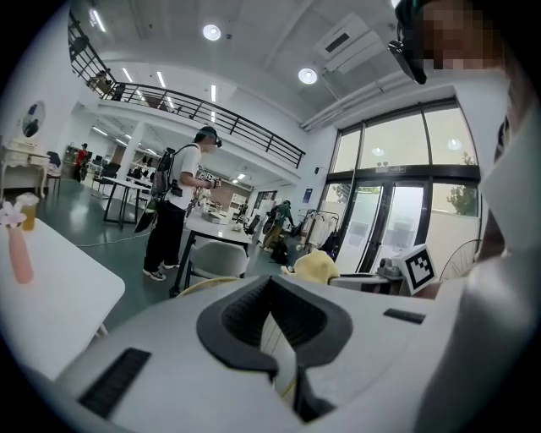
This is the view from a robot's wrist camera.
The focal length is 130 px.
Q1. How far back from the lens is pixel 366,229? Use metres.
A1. 2.271 metres.

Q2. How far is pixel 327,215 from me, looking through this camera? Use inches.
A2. 116.5 inches.

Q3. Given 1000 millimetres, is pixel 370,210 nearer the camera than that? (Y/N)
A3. N.

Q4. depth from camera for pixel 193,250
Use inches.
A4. 32.0 inches.

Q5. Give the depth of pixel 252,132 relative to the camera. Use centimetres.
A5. 387.1 centimetres.

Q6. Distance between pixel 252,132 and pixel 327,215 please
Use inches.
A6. 140.9 inches.

